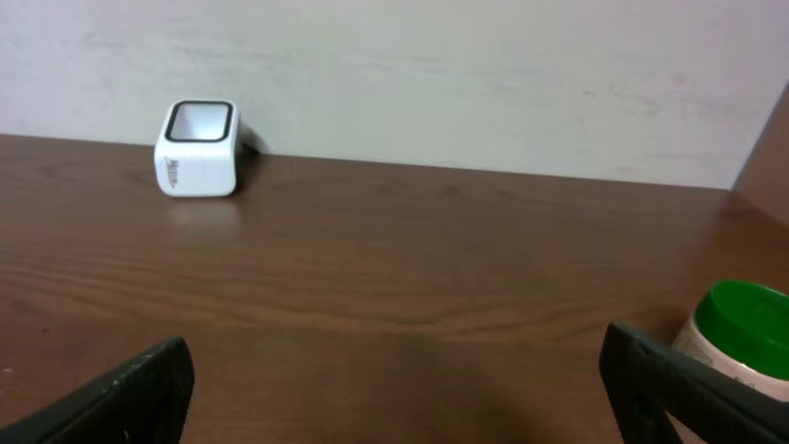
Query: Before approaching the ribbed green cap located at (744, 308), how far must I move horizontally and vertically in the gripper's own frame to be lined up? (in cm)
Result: 22.8 centimeters to the right and 8.8 centimeters down
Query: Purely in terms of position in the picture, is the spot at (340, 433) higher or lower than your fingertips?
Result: lower
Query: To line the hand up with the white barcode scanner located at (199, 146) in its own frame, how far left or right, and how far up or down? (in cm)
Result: 22.2 centimeters to the left and 4.1 centimeters down
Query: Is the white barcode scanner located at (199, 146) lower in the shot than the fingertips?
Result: no
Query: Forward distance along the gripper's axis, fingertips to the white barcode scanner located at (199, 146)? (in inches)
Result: approx. 14.8 inches
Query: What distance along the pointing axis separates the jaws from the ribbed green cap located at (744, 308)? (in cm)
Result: approx. 14.0 centimeters
